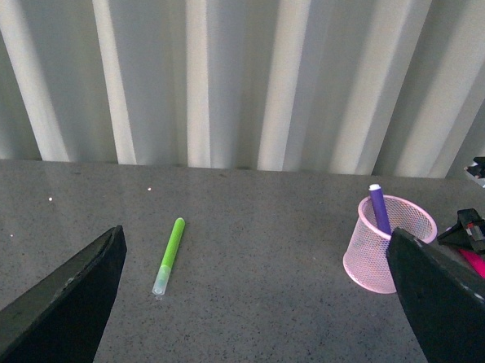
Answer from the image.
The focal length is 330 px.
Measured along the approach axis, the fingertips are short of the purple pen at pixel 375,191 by 27.1 centimetres.
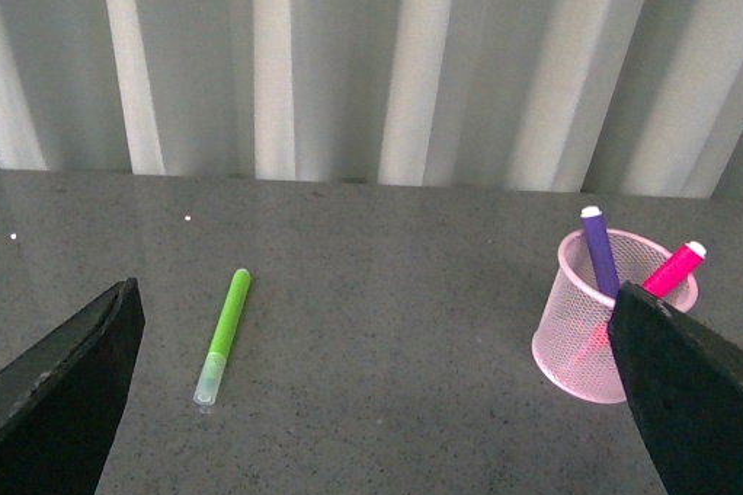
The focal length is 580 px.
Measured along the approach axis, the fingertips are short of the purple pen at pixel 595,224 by 24.9 centimetres.
